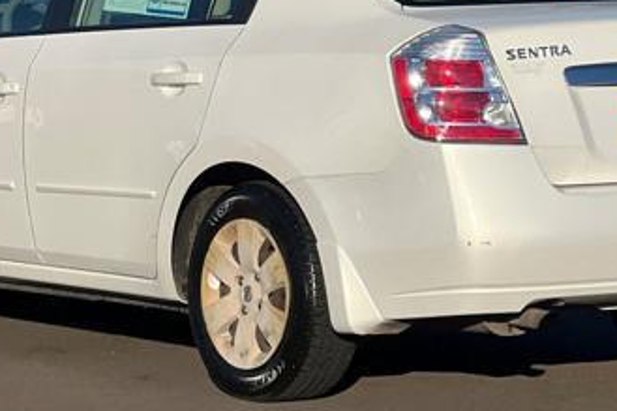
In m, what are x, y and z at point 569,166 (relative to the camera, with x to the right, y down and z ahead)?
(0.74, -0.11, 7.13)

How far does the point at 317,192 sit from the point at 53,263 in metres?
1.30

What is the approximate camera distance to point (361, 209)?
23.5 feet

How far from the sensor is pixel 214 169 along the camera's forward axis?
7.67 meters

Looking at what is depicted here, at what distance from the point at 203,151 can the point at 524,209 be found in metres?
1.12

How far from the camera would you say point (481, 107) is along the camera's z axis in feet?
23.1

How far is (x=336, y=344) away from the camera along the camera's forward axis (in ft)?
24.3

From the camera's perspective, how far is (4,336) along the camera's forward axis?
889cm

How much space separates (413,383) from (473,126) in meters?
1.25

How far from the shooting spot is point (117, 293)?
8.07 m

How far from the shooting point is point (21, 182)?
8.25 meters

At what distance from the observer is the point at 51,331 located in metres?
9.00

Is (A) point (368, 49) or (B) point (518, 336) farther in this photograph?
(B) point (518, 336)

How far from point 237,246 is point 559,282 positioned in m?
1.05

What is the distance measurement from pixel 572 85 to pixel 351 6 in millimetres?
727

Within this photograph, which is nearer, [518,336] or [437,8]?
[437,8]

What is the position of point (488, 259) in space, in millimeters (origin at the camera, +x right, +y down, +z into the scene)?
(498, 150, 6990)

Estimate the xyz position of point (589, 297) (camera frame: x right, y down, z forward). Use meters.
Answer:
(0.80, 0.26, 7.16)

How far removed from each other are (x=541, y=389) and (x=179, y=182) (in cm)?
131

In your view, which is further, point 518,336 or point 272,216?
point 518,336

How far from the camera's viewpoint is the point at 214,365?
7697 mm
